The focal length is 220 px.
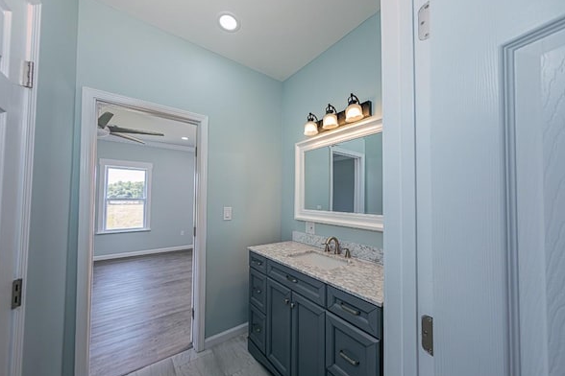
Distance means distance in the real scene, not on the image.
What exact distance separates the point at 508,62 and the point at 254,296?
6.55 feet

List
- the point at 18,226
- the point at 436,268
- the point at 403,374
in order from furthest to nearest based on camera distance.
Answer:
the point at 18,226
the point at 403,374
the point at 436,268

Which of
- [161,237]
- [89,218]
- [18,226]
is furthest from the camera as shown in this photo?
[161,237]

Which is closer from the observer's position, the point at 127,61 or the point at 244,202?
the point at 127,61

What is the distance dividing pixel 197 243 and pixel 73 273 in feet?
2.70

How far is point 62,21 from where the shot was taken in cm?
128

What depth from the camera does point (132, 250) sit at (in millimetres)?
4847

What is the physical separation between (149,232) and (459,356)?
5.88 m

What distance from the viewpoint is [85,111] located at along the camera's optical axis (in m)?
1.52

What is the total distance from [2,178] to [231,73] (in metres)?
1.93

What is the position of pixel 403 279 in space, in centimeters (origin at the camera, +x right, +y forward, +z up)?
(33, 60, -25)

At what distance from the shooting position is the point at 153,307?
8.95 feet

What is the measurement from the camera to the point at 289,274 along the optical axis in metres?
1.51

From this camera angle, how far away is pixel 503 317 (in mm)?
390

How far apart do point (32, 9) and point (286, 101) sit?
1.98 m

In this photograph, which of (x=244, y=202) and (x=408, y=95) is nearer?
(x=408, y=95)

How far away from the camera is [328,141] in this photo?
205cm

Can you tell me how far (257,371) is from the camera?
170 centimetres

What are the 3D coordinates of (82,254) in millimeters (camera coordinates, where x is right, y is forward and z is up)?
(-1346, 1462, -452)

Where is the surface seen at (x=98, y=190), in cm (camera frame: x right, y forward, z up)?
(-388, 463, -6)

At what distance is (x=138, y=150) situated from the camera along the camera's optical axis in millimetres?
5053

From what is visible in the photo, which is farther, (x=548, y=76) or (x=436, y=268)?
(x=436, y=268)

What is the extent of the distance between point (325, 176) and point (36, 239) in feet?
6.30
